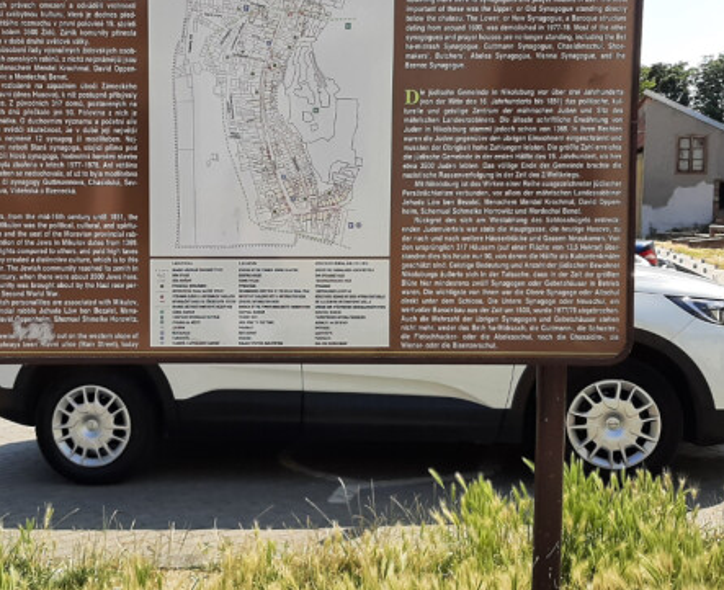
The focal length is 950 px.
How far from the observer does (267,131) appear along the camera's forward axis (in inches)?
120

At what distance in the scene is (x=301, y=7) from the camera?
301cm

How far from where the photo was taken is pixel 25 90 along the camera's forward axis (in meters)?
2.90

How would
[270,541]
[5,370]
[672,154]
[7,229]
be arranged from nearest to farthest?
[7,229], [270,541], [5,370], [672,154]

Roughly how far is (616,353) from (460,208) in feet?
2.31

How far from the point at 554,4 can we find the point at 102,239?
5.36 ft

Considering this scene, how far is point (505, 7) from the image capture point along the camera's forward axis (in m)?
3.01

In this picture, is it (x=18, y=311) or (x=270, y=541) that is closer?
(x=18, y=311)

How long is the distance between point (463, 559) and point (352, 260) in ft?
4.92

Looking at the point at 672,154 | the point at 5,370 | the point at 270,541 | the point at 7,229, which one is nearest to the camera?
the point at 7,229

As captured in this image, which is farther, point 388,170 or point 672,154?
point 672,154

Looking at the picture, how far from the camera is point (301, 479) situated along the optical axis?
20.4 feet

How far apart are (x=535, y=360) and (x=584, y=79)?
92cm

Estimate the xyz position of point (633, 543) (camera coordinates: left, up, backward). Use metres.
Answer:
(-1.09, -1.00, -4.02)

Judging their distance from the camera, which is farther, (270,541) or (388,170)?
(270,541)

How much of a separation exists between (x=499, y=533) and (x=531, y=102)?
1891 mm

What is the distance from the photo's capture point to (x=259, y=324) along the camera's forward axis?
10.1 feet

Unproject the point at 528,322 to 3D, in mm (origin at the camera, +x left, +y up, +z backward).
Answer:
(-536, -87, -3134)

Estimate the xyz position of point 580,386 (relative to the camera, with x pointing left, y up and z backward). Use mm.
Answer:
(-1299, -540, -5827)

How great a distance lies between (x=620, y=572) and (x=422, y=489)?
2.24m

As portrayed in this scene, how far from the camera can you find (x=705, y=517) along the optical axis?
5613 mm

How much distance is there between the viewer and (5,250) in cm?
297

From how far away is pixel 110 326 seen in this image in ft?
9.97
